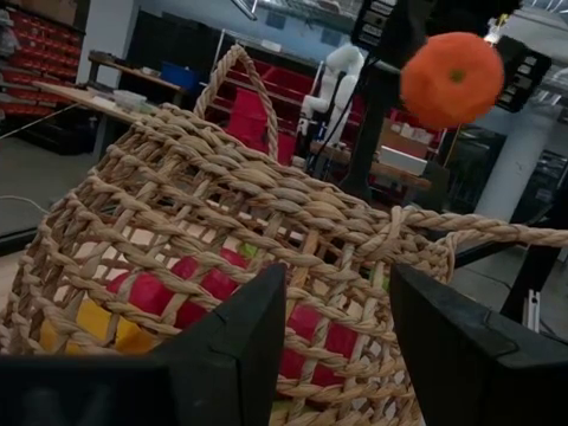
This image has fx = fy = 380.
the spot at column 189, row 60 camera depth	418 cm
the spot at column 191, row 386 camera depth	4 cm
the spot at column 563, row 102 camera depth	391 cm
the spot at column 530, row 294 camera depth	65 cm
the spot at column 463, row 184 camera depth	461 cm
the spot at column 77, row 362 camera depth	4 cm
